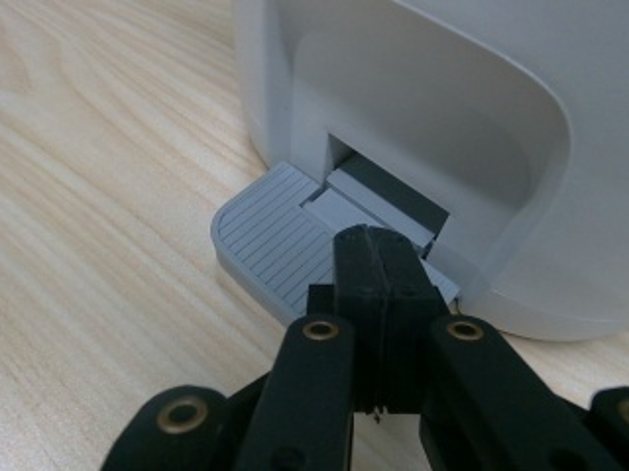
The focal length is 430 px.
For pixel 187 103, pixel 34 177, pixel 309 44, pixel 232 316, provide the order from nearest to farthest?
pixel 309 44 < pixel 232 316 < pixel 34 177 < pixel 187 103

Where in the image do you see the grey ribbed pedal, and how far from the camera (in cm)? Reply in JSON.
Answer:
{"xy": [272, 236], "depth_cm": 12.2}

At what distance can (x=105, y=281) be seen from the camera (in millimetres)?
123

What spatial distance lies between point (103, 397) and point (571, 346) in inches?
5.00

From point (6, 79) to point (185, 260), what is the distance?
0.118 meters

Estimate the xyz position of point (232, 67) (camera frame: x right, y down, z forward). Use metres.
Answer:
(-0.036, -0.075, 0.191)

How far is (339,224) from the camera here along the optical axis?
0.127 m

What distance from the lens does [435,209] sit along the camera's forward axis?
0.129 m

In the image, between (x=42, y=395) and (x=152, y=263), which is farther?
(x=152, y=263)

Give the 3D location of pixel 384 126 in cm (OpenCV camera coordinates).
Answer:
(1.6, -2.5, 9.8)

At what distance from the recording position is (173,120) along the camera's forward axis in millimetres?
166

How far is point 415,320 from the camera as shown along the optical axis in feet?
0.245

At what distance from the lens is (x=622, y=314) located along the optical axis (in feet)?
0.327

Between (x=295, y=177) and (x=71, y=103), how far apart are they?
10.0cm

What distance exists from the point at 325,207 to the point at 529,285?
0.060 meters

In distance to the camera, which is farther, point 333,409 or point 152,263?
point 152,263

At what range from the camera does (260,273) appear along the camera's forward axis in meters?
0.115

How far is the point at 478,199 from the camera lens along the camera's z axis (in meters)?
0.093
